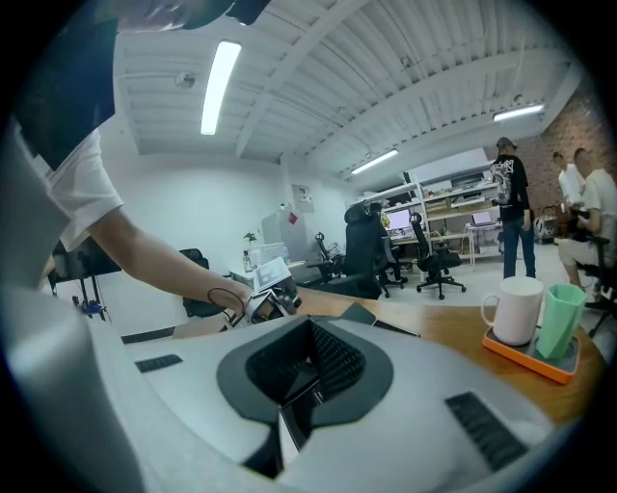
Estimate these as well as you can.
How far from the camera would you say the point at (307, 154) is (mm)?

2988 mm.

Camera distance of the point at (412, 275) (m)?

Around 2.396 m.

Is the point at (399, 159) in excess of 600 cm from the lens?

no

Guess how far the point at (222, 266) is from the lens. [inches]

Maybe 80.8 in.

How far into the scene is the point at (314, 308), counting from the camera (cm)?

Looks like 52.0 cm.

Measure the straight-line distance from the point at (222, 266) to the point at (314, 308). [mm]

Approximately 2059 mm.

